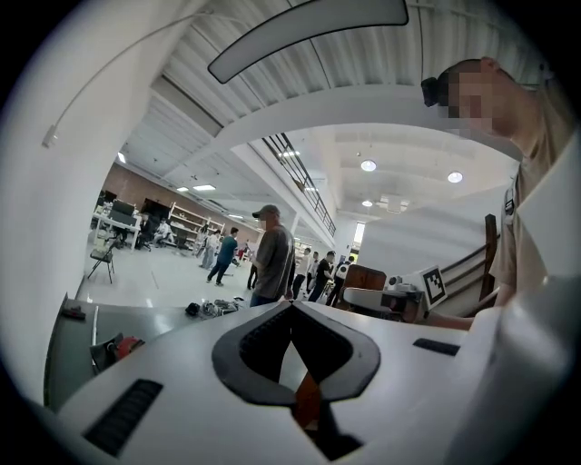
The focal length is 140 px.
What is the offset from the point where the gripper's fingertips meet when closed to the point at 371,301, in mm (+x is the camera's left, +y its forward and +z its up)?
(-122, 79, -56)

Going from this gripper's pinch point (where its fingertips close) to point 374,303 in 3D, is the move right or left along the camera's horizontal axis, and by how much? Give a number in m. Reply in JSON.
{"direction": "right", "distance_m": 0.126}

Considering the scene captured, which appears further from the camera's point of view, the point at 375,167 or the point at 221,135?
the point at 375,167

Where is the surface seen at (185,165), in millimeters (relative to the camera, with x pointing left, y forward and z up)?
(2587, 2704, 1681)

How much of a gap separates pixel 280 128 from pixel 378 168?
543.9 centimetres

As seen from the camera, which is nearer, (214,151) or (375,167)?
(214,151)

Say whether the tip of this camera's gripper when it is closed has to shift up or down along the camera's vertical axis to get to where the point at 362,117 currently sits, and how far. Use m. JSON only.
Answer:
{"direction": "up", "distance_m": 0.925}

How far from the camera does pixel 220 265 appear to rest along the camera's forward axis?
3.743 meters

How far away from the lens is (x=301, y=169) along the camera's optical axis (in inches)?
158.63

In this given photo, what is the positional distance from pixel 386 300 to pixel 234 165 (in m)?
3.170

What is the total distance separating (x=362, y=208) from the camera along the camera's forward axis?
7154 mm

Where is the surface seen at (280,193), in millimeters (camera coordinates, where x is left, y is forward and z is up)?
(229, 2912, 867)

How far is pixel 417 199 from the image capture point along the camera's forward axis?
526.4cm

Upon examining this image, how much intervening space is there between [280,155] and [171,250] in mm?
5938

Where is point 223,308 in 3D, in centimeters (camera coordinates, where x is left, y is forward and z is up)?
(107.8, 193.6, -120.7)

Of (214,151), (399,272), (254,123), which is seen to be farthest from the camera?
(214,151)

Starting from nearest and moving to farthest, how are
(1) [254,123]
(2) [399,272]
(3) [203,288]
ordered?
(1) [254,123]
(2) [399,272]
(3) [203,288]

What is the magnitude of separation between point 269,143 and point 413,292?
3.368 metres

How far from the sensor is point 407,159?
369.8 cm

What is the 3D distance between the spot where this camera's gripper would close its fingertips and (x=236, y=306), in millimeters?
2532

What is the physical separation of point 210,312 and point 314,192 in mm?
4627

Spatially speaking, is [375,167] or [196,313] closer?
[196,313]

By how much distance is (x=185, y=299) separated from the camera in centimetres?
223.2

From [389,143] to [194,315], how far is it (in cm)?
652.0

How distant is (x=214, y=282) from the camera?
12.214 ft

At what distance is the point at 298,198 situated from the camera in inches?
136.81

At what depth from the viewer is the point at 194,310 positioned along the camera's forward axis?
1.590 meters
